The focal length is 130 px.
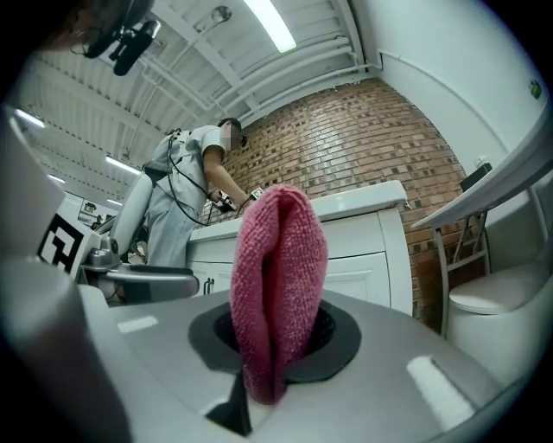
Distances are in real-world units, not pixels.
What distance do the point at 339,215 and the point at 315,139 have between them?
98.2 cm

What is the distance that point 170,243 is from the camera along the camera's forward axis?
47.3 cm

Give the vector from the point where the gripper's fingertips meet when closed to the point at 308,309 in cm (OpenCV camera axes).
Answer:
(2.3, -0.6, -4.7)

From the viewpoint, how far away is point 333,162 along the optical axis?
86.6cm

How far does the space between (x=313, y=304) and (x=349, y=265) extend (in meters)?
0.254

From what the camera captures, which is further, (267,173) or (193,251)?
(267,173)

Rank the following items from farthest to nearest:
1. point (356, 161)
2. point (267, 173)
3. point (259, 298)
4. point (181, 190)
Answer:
point (267, 173) → point (356, 161) → point (181, 190) → point (259, 298)

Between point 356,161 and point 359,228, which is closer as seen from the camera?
point 359,228

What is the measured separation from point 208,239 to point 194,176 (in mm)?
347

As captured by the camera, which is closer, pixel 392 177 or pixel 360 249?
pixel 360 249

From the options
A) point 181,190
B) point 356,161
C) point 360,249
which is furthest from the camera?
point 356,161

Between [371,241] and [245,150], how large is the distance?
1.595m

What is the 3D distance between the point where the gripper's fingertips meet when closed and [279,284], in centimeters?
4.9

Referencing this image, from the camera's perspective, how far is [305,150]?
1011 millimetres

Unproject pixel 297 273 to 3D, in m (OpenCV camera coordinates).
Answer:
(0.010, 0.027, 0.061)

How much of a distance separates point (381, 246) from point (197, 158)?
2.781 ft

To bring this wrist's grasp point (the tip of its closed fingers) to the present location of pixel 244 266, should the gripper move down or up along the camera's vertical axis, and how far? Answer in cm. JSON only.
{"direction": "up", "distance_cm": 3.1}

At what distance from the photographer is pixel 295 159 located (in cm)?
103.3

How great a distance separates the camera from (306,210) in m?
0.063

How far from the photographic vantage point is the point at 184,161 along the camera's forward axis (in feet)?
1.803

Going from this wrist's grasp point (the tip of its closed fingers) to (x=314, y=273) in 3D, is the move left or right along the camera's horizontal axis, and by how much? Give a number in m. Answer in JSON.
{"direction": "right", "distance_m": 0.025}

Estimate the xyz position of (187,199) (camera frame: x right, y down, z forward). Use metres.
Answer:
(-0.433, -0.097, 0.557)

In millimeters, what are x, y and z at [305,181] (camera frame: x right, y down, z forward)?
(209, -287, 946)

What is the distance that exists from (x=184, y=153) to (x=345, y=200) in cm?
75.6

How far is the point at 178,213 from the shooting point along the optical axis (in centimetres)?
50.8

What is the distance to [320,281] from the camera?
0.206 feet

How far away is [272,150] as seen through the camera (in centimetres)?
120.6
